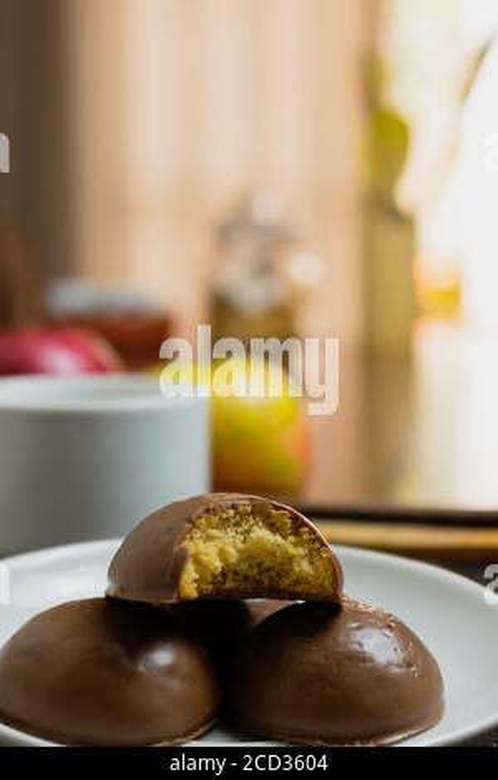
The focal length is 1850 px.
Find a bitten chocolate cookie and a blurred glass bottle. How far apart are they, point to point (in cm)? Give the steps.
Bitten chocolate cookie: at (224, 555), depth ≈ 42.3 cm
Blurred glass bottle: at (261, 274), depth ≈ 133.1 cm
Offset in the image plane ≈ 12.1 cm
Depth offset = 133.1 − 42.3 = 90.8 cm
Distance = √(offset in the image plane² + depth offset²) = √(12.1² + 90.8²) = 91.6 cm
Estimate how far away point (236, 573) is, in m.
0.43
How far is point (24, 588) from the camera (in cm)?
48.6
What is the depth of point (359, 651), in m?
0.43
